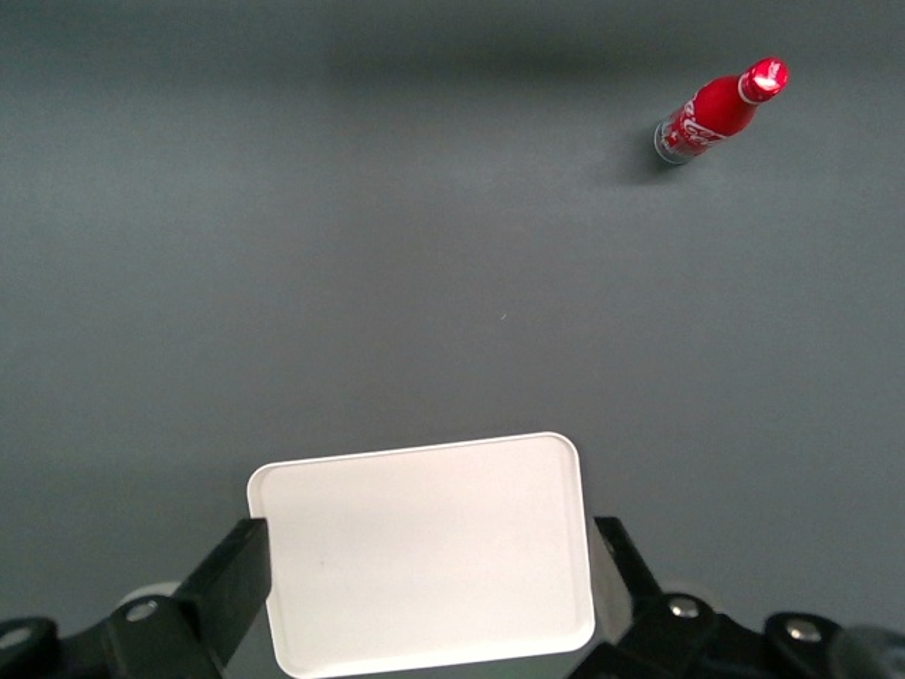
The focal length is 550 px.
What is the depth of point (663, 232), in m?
0.589
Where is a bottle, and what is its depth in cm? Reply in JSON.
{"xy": [724, 105], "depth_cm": 45.6}
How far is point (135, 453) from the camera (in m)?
0.615
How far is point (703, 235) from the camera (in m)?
0.590
